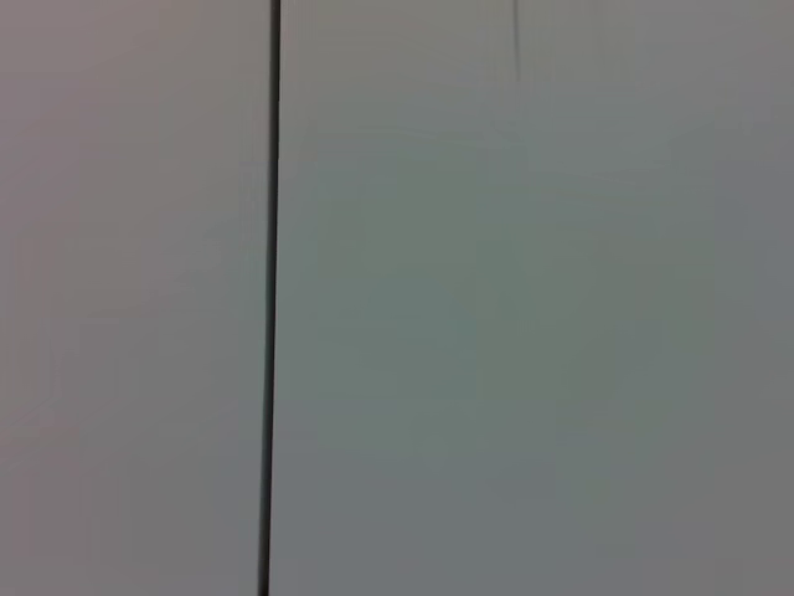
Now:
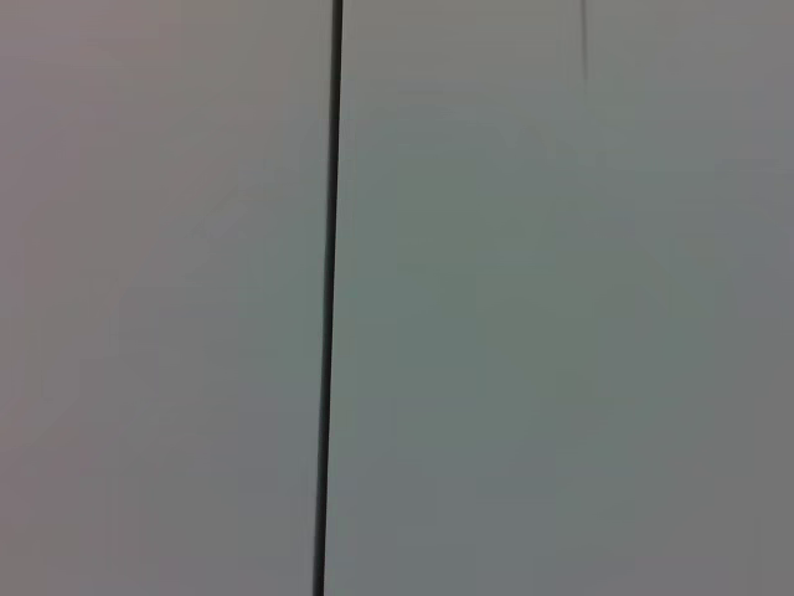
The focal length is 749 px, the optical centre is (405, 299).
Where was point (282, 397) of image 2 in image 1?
[226, 390]
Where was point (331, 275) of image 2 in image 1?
[274, 268]
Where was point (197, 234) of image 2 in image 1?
[140, 228]
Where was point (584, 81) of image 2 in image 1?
[518, 76]
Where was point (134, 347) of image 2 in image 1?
[77, 342]
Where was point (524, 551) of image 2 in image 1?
[465, 536]
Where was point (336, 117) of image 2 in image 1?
[277, 112]
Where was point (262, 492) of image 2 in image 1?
[207, 484]
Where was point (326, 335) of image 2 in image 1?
[270, 328]
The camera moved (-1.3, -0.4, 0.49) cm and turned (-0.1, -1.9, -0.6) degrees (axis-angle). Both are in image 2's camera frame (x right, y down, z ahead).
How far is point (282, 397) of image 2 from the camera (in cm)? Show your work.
Same point in image 1: (226, 390)
Lens distortion: small
Corrected for the turn = (226, 390) rotated by (0.1, 1.9, 0.6) degrees = (251, 386)
Disparity in x = 251 − 282 = -31 px
Pixels from centre = 251 − 405 = -154 px
Depth = (focal length × move right − pixels from centre × move ahead) ÷ disparity = (749 × (-1.3) − (-154) × 0.49) ÷ (-31) = (-973.7 − (-75.46)) ÷ (-31) = -898.24 ÷ (-31) = 29.0 cm
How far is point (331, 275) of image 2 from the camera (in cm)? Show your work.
Same point in image 1: (274, 268)
Lens distortion: small
Corrected for the turn = (274, 268) rotated by (0.1, 1.9, 0.6) degrees = (300, 266)
Disparity in x = 300 − 331 = -31 px
Pixels from centre = 300 − 405 = -105 px
Depth = (focal length × move right − pixels from centre × move ahead) ÷ disparity = (749 × (-1.3) − (-105) × 0.49) ÷ (-31) = (-973.7 − (-51.45)) ÷ (-31) = -922.25 ÷ (-31) = 29.8 cm
